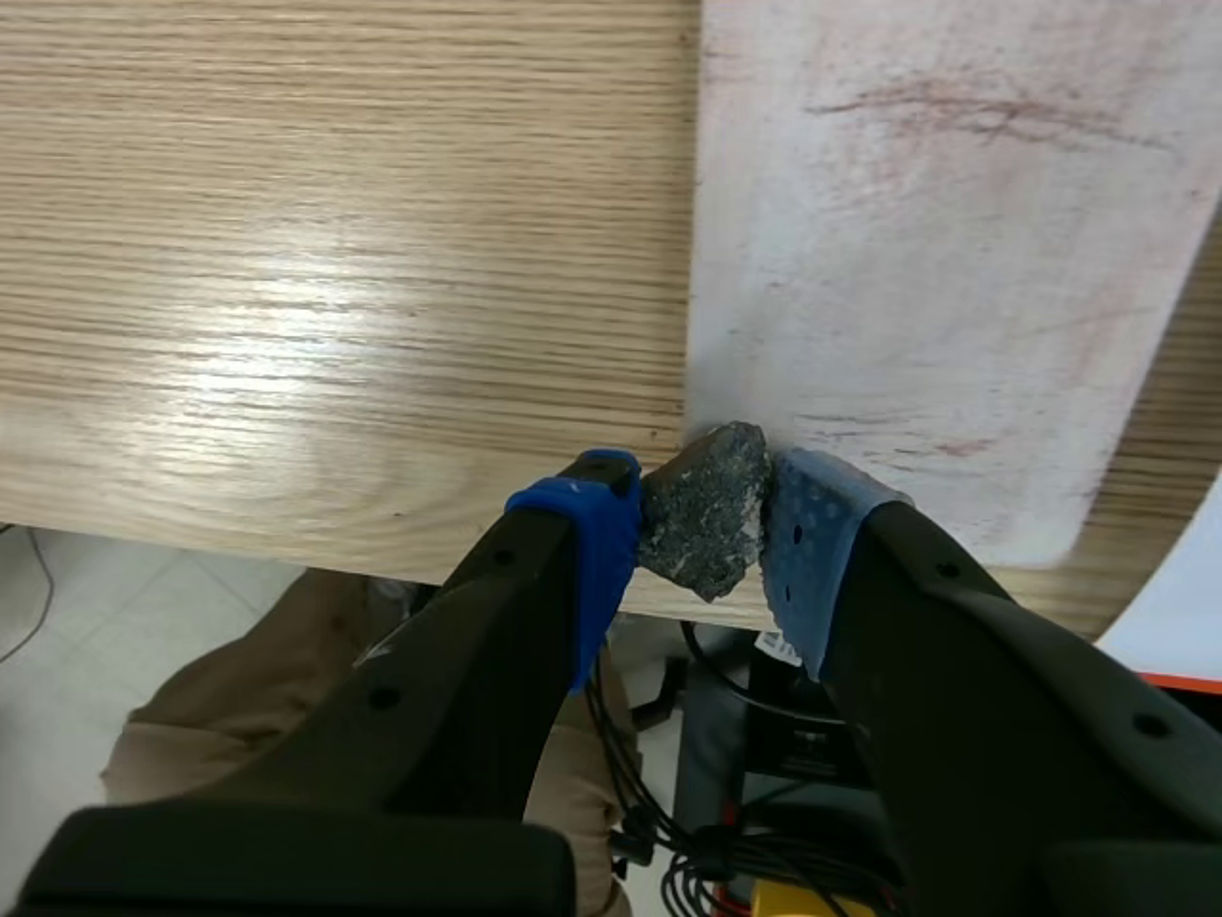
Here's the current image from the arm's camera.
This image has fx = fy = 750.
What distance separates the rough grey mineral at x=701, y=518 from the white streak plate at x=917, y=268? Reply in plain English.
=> Around 60 millimetres, point to point.
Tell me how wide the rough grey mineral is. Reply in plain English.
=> About 22 millimetres across.
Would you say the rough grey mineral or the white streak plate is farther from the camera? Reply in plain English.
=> The rough grey mineral lies farther out.
